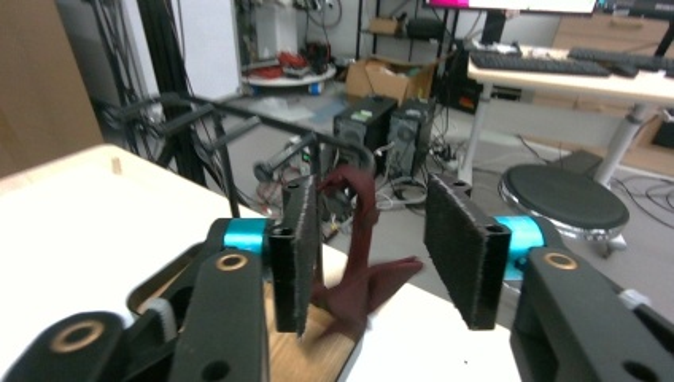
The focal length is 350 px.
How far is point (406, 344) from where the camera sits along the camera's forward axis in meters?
0.309

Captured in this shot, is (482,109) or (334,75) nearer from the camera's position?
(482,109)

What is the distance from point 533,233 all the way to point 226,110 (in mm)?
226

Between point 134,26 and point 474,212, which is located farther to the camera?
point 134,26

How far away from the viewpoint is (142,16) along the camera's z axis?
1.113 m

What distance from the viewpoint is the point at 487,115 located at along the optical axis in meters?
1.608

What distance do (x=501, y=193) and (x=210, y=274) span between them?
1039 mm

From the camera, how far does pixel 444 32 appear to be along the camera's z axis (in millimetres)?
2552

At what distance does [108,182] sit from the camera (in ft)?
1.666

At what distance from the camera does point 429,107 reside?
1.728 meters

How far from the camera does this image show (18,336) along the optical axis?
11.81 inches

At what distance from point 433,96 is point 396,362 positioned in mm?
2578

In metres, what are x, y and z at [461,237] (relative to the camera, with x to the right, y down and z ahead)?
(0.030, 0.011, 0.083)

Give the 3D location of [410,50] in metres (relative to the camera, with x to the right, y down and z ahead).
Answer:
(0.630, -1.189, 2.922)

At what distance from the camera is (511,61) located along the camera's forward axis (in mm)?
1199

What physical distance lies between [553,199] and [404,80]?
1577mm

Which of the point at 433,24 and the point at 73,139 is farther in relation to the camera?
the point at 433,24

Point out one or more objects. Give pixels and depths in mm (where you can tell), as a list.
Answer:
- red strip (361, 239)
- rail (269, 120): 236 mm
